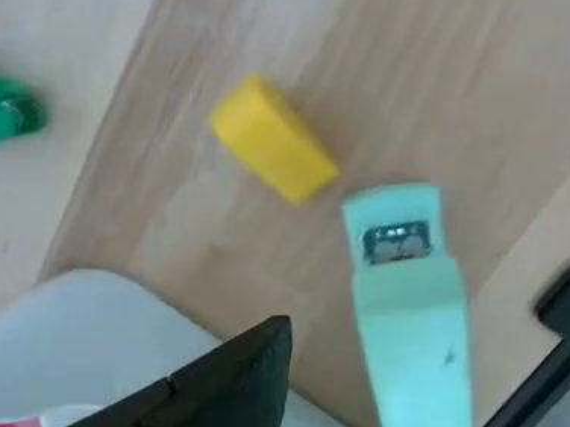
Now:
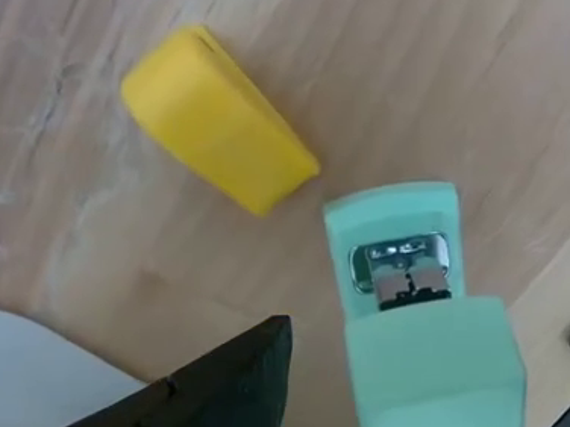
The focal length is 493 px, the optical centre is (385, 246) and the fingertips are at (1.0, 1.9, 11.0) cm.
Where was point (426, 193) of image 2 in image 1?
[415, 191]
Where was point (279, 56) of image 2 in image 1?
[312, 94]
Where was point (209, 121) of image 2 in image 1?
[267, 141]
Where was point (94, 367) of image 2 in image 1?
[173, 321]
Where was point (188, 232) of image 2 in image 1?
[246, 215]
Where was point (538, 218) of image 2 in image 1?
[505, 210]
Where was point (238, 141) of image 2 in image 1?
[285, 154]
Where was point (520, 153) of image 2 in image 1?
[489, 160]
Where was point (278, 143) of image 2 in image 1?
[310, 157]
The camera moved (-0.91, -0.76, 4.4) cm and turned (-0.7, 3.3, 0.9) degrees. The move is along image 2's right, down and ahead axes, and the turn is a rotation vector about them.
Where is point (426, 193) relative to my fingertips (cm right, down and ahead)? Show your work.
Match in image 1: (415, 191)
Lens distortion: small
Corrected for the turn = (415, 191) rotated by (0.7, -3.3, -0.9) degrees = (386, 185)
Disparity in x = 386 − 426 = -40 px
Pixels from centre = 386 − 385 = 1 px
Depth = (focal length × move right − pixels from centre × move ahead) / disparity = (493 × (-0.91) − 1 × 4.4) / (-40) = (-448.63 − 4.4) / (-40) = -453.03 / (-40) = 11.3 cm
Right of the camera = (x − centre x) × depth / focal length = (426 − 385) × 11.3 / 493 = 0.9 cm
Down from the camera = (y − centre y) × depth / focal length = (193 − 246) × 11.3 / 493 = -1.2 cm
From the fingertips = (right, down, depth) − fingertips = (0.9, -1.2, 11.3) − (1.0, 1.9, 11.0) = (-0.1, -3.1, 0.3) cm
Would the fingertips close on that exact spot? no
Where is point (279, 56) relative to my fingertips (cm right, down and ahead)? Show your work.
Match in image 1: (312, 94)
Lens distortion: small
Corrected for the turn = (312, 94) rotated by (0.7, -3.3, -0.9) degrees = (280, 87)
Disparity in y = 87 − 56 = 31 px
Pixels from centre = 87 − 246 = -159 px
Depth = (focal length × move down − pixels from centre × move ahead) / disparity = (493 × (-0.76) − (-159) × 4.4) / 31 = (-374.68 − (-699.6)) / 31 = 324.92 / 31 = 10.5 cm
Right of the camera = (x − centre x) × depth / focal length = (279 − 385) × 10.5 / 493 = -2.3 cm
Down from the camera = (y − centre y) × depth / focal length = (56 − 246) × 10.5 / 493 = -4.0 cm
From the fingertips = (right, down, depth) − fingertips = (-2.3, -4.0, 10.5) − (1.0, 1.9, 11.0) = (-3.3, -5.9, -0.5) cm
Would the fingertips close on that exact spot? no
